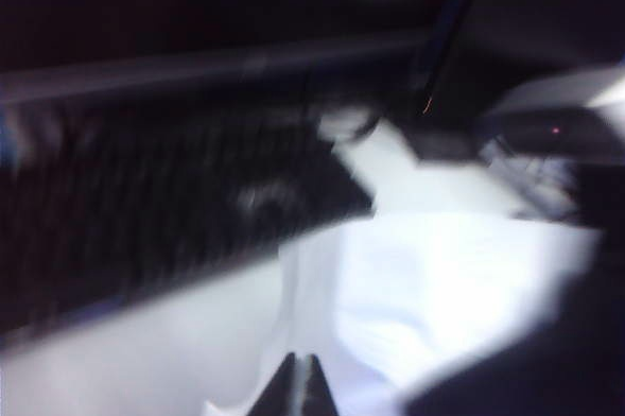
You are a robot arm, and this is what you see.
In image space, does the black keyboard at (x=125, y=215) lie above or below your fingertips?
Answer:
above
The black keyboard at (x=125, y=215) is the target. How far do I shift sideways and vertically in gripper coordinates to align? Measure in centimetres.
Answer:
left: 16.3 and down: 13.1
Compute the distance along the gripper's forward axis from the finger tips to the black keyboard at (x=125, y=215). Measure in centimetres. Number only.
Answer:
24.0
